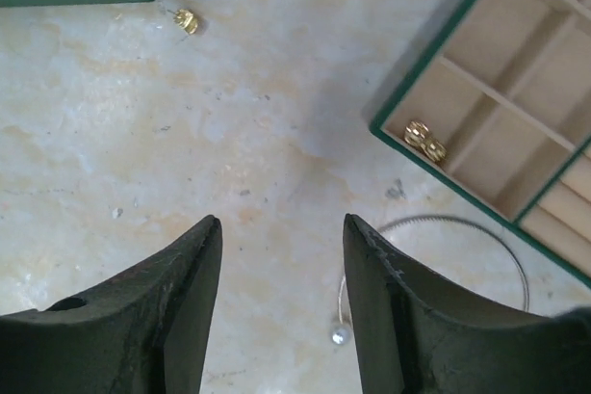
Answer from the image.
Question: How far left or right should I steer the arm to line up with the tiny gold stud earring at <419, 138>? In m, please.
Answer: right by 0.071 metres

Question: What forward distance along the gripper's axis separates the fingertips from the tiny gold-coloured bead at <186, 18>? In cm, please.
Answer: 12.9 centimetres

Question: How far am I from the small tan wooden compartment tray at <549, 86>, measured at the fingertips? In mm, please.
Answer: 162 millimetres

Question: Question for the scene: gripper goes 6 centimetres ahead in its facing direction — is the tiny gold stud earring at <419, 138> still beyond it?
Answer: yes

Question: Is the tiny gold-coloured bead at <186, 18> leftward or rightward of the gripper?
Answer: left

